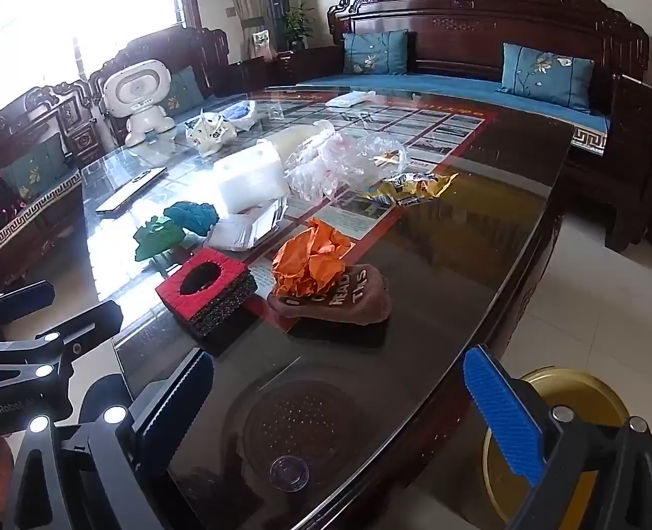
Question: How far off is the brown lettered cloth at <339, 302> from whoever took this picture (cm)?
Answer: Approx. 21.9 cm.

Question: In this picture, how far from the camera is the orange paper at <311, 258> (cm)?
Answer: Approx. 22.0 cm.

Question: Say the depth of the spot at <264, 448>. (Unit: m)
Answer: Approx. 0.163 m.

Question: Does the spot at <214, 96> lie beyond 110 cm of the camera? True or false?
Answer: True.

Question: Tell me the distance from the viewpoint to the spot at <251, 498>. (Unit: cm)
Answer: Approx. 13.9 cm.

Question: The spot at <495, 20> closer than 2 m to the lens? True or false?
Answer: True.

